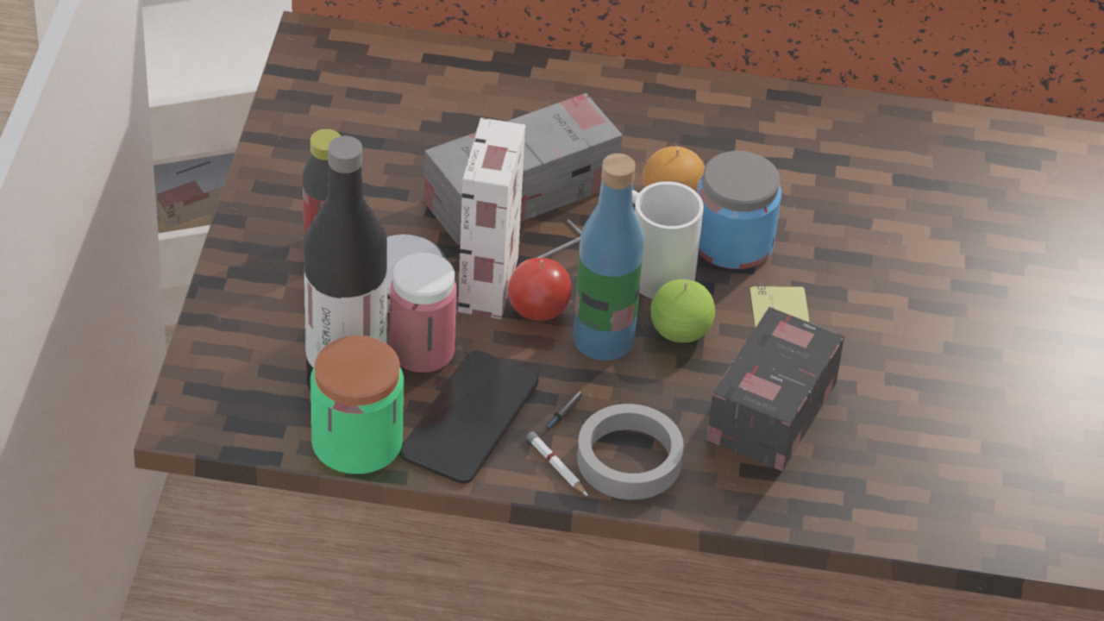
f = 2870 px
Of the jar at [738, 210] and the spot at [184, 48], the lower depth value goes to the jar at [738, 210].
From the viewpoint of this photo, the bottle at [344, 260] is 2.58 m away.
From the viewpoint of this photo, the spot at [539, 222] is 2.91 m away.
